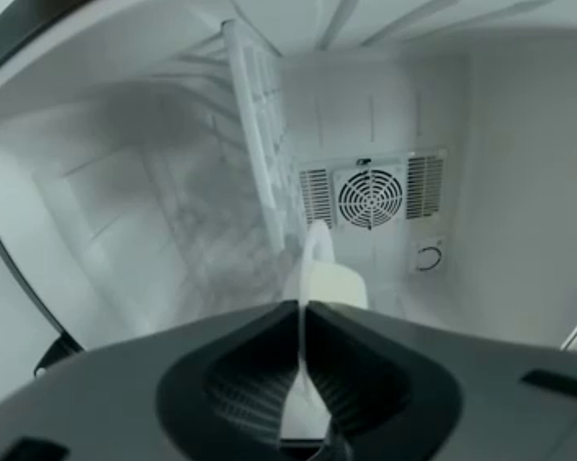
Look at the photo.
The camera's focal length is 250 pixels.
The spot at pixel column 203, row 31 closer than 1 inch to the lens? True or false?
False.
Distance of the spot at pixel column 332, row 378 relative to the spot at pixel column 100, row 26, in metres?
Roughly 0.150 metres.
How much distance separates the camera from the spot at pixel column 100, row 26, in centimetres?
Roughly 4.7 centimetres.
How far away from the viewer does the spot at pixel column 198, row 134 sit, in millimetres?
Roughly 263 millimetres.
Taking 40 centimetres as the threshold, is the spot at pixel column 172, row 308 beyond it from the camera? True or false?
False.
